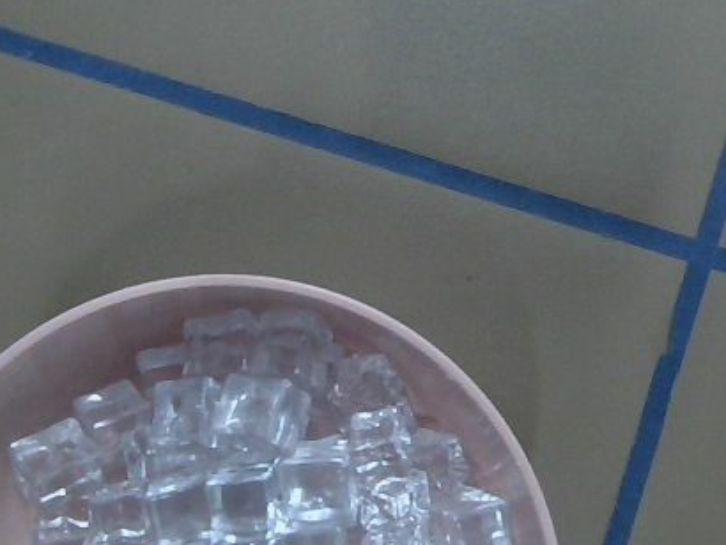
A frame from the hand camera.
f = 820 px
Input: Estimate the extra distance from the camera to the surface at (687, 105) compared with the surface at (30, 503). Report lengths in inches. Answer in JSON.
Output: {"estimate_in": 2.0}
Input: Estimate the extra distance from the camera to the surface at (128, 80) compared with the surface at (218, 365). Report lengths in inches. Answer in JSON.
Output: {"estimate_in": 2.5}
Input: Estimate the extra distance from the camera to the surface at (340, 38) compared with the surface at (82, 436). Report lengths in inches. Answer in JSON.
Output: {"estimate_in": 2.0}
Input: The surface at (340, 38) is how far from the surface at (52, 59), in inches? Answer in JSON.
Output: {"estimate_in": 4.7}
